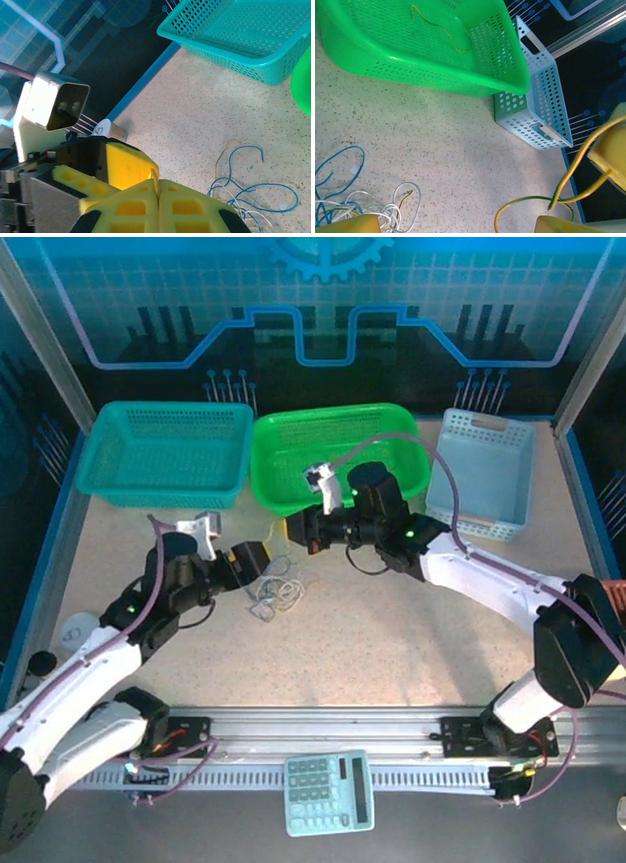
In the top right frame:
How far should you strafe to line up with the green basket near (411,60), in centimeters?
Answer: Estimate: 4.6 centimeters to the left.
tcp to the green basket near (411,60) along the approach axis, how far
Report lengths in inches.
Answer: 6.9 inches along the approach axis.
